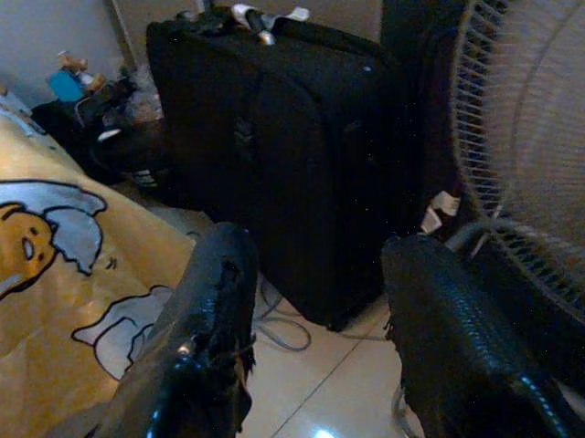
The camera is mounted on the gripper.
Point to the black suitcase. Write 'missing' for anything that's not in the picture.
(292, 137)
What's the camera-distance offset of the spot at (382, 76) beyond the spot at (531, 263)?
20.2 centimeters
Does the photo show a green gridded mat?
No
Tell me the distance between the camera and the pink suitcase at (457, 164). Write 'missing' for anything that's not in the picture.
missing
